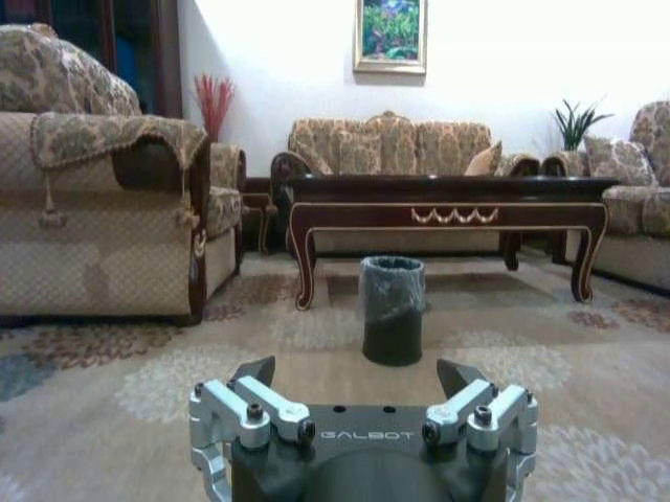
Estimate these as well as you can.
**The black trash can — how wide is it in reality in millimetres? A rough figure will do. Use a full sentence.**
From the image, the width of the black trash can is estimated at 205 millimeters.

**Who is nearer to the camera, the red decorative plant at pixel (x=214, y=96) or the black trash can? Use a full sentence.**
Looking at the red decorative plant at pixel (x=214, y=96) and the black trash can, the camera sits closer to the black trash can.

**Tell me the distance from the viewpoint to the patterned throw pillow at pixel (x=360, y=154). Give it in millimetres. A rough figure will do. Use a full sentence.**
The depth of the patterned throw pillow at pixel (x=360, y=154) is 3168 millimeters.

